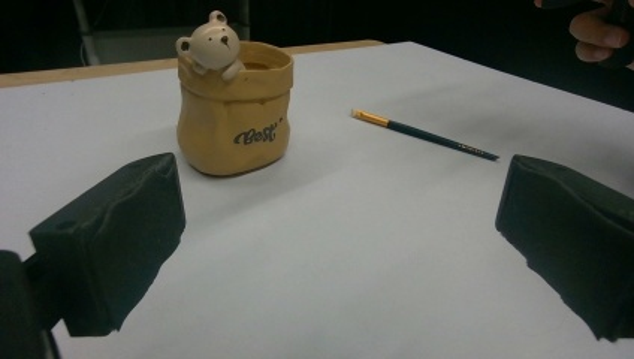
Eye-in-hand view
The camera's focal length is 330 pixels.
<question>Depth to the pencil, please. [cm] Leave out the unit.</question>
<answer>32.6</answer>
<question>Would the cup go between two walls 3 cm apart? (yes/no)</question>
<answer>no</answer>
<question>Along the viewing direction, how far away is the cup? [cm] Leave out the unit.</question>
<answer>20.9</answer>
